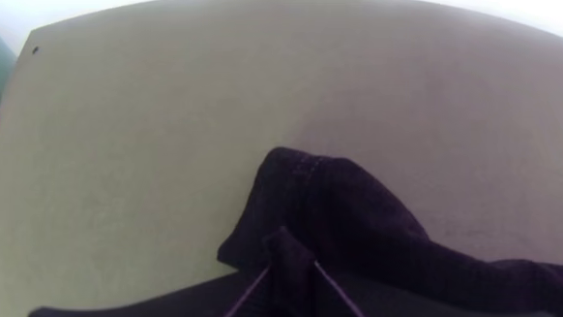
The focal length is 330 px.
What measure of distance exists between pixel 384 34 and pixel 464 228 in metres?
0.115

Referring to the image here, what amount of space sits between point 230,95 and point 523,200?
0.165 metres

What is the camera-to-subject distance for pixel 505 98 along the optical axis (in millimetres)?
159

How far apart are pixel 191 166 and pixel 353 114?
8.4 cm

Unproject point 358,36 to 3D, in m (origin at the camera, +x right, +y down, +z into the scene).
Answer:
(0.043, -0.070, 0.178)

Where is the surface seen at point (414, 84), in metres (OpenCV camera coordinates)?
(0.070, -0.040, 0.166)

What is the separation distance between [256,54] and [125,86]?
81mm

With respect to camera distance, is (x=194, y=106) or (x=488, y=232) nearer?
(x=488, y=232)

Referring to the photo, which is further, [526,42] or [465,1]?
[465,1]

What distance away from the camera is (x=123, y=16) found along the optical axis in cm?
20.3

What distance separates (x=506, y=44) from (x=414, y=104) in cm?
9.1

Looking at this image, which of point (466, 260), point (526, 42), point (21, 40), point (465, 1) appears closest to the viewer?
point (466, 260)

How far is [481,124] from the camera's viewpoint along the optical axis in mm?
155

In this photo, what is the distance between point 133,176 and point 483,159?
18.0 centimetres

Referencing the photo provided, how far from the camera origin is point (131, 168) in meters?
0.163

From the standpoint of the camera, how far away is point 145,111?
0.174 m

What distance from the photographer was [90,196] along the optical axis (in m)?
0.160

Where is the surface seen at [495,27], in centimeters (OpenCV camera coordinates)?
(14.1, -9.0, 17.7)

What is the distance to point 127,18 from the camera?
202 mm

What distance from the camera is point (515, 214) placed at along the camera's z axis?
13.8 centimetres

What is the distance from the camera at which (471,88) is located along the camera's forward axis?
0.534 ft

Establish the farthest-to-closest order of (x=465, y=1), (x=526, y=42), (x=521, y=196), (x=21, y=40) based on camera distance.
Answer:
(x=21, y=40)
(x=465, y=1)
(x=526, y=42)
(x=521, y=196)

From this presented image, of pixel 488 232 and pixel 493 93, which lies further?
pixel 493 93
